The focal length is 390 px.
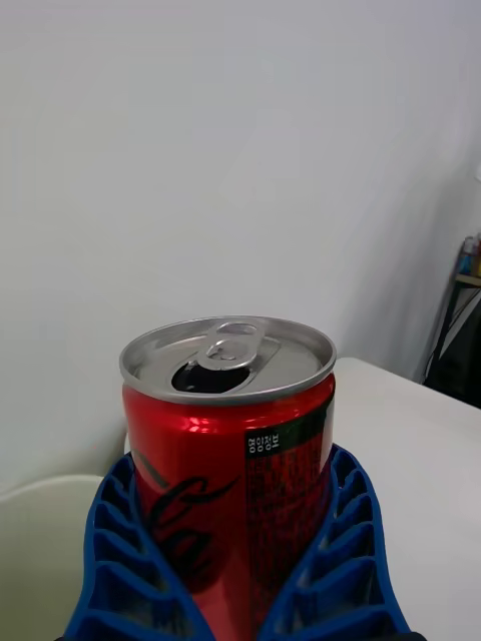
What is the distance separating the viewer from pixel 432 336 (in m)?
1.700

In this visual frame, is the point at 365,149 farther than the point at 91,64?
Yes

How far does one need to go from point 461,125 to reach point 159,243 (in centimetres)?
100.9

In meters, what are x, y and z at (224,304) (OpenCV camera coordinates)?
(-0.018, -0.023, 0.516)

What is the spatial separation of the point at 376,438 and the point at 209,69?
2.040 feet

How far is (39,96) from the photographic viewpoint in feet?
0.899

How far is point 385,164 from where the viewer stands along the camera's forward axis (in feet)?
2.456

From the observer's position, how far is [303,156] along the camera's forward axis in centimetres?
54.0

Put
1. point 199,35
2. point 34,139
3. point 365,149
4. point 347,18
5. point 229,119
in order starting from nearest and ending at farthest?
point 34,139 < point 199,35 < point 229,119 < point 347,18 < point 365,149

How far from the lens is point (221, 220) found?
459 mm

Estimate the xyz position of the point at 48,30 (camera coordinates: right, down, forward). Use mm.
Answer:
(-129, -198, 265)

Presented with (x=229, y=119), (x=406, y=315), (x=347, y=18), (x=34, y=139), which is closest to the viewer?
(x=34, y=139)

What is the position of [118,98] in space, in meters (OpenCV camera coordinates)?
(-0.097, -0.182, 0.317)

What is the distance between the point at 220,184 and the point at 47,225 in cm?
20.0

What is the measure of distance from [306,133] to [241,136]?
136 millimetres

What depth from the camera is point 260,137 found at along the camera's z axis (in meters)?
0.462

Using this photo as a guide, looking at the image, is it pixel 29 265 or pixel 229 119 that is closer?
pixel 29 265

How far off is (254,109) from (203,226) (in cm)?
14.3

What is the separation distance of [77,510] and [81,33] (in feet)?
1.327

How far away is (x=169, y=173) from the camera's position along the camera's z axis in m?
0.381

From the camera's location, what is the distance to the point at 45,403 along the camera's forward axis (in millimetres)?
357

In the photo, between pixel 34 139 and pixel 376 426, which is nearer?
pixel 34 139

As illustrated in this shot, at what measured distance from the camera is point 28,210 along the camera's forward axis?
295 mm
